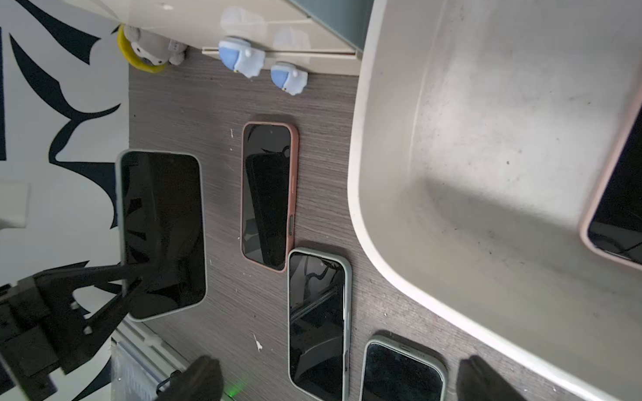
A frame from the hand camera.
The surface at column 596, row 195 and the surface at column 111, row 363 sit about 77.3 centimeters from each other.
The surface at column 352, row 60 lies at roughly 20.5 centimeters from the camera.
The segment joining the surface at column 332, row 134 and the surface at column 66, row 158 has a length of 42.6 centimeters.
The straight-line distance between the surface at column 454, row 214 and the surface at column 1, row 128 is 55.6 centimeters.
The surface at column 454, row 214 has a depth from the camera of 21.1 centimeters.
